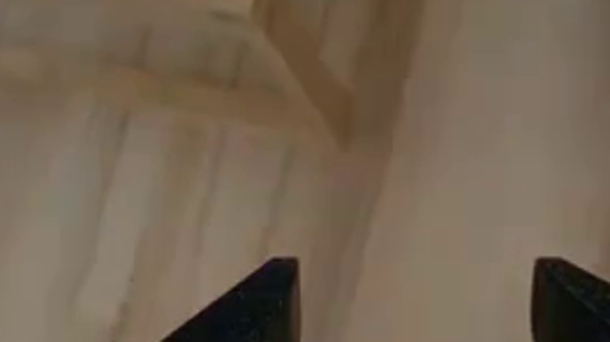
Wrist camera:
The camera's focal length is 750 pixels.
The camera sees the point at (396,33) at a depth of 39 centimeters.
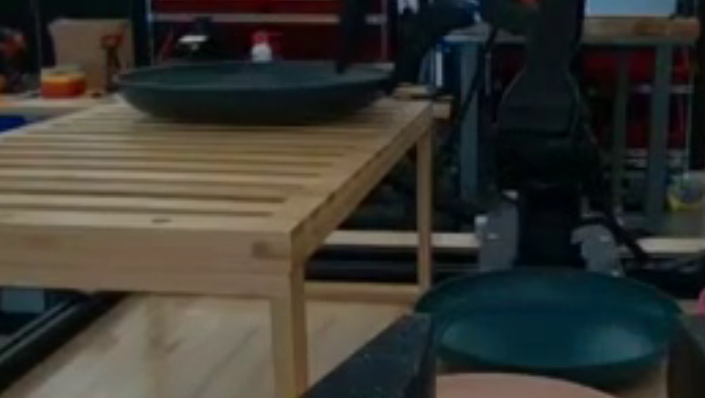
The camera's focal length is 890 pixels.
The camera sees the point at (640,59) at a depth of 338 centimeters.
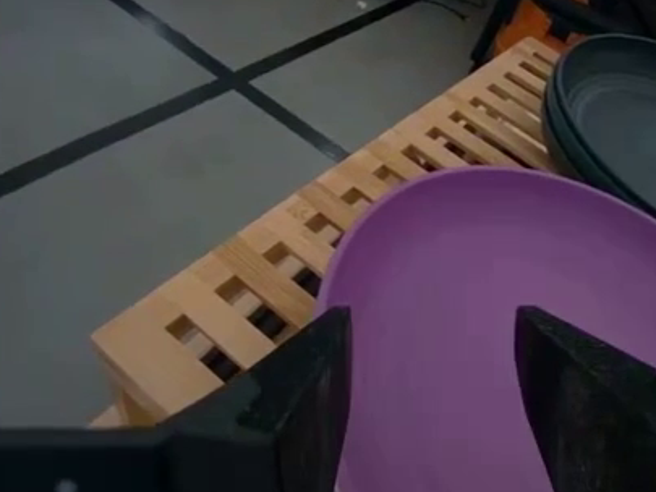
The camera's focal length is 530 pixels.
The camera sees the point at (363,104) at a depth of 188 centimeters.
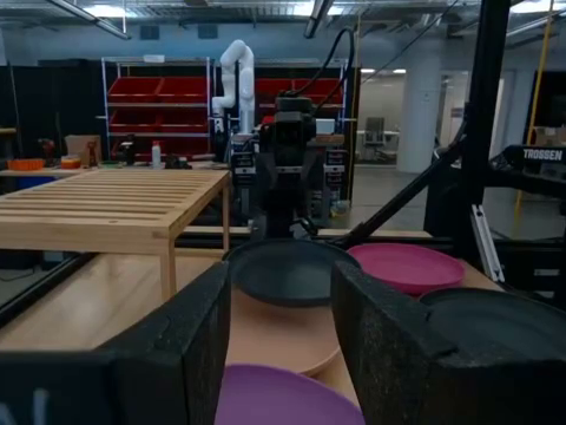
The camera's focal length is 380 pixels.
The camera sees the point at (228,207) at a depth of 73 centimeters.
